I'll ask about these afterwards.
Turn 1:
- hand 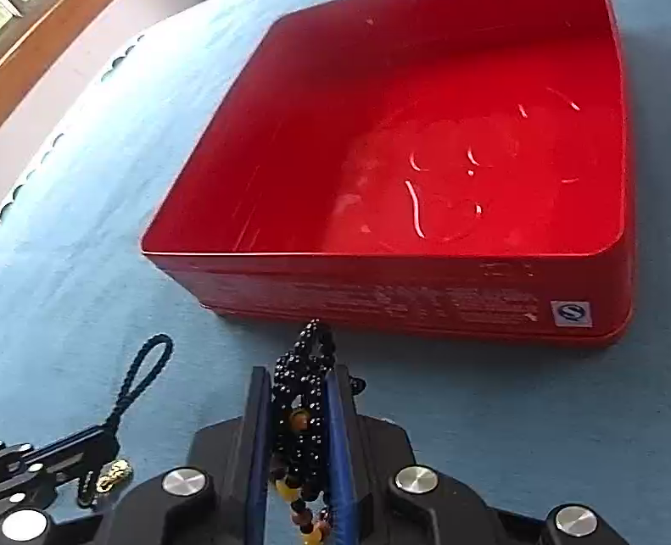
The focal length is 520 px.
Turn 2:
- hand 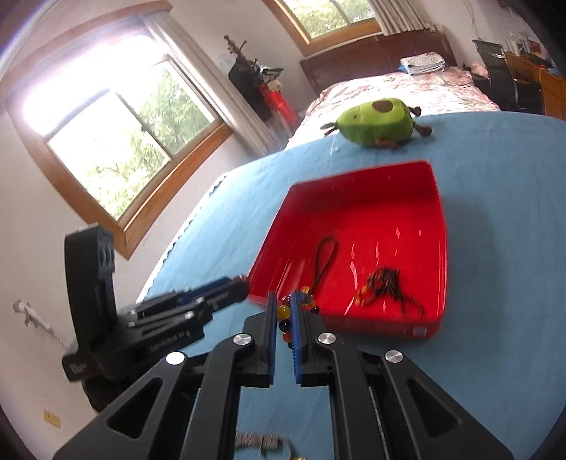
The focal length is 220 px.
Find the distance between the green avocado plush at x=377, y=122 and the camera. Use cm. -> 37.9
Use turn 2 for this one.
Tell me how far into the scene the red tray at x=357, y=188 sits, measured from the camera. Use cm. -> 34.0
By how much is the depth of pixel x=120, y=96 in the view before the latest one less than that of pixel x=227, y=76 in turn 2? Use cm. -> 98.6
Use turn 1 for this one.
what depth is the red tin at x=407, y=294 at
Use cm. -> 21.0
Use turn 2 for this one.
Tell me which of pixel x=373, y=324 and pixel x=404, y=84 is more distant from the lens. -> pixel x=404, y=84
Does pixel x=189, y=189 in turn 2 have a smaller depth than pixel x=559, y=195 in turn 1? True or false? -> False.
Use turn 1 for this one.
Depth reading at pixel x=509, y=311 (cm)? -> 19.4
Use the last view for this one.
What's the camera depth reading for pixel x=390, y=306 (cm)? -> 23.0
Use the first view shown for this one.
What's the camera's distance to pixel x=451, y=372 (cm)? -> 22.6
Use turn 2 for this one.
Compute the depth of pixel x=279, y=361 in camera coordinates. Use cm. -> 26.1
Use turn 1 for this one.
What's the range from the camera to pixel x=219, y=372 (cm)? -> 29.0
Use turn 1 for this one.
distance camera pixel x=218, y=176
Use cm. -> 33.1
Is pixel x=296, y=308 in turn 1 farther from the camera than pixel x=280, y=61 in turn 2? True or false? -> False.
